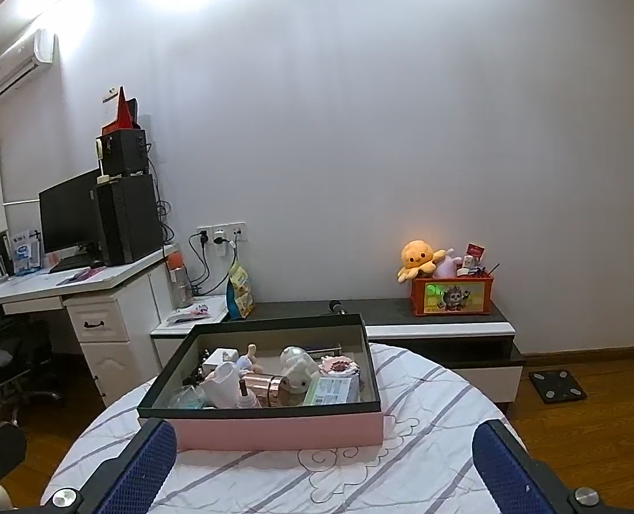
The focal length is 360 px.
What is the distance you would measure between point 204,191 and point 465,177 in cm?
117.6

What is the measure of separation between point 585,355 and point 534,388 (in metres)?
0.484

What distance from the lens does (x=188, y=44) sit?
1.437m

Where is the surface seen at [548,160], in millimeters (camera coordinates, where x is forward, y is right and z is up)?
(1356, 1051, 501)

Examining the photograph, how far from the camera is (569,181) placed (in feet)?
4.461

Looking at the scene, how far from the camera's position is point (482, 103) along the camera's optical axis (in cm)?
134.9

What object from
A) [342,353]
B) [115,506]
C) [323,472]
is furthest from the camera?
[342,353]

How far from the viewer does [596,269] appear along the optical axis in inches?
56.00

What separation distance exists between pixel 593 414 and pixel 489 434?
1.706 meters

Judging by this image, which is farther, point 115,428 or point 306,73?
point 306,73

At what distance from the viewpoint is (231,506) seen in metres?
0.269

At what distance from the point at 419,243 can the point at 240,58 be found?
1.152 m

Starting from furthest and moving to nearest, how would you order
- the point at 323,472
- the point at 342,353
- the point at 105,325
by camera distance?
1. the point at 105,325
2. the point at 342,353
3. the point at 323,472

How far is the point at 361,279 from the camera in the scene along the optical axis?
1.609 metres

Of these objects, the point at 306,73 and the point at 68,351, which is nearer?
the point at 306,73

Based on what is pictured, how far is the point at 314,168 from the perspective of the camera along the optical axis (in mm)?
1519

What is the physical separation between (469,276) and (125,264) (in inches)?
56.15

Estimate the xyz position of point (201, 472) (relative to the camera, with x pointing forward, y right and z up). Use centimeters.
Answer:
(31.3, -12.6, -22.4)

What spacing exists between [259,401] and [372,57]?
4.826 feet

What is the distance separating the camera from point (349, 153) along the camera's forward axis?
4.874 feet

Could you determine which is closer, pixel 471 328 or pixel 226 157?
pixel 471 328

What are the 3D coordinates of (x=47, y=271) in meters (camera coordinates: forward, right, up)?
(1.639, -1.563, 0.000)

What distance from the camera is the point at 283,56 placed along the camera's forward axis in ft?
4.633
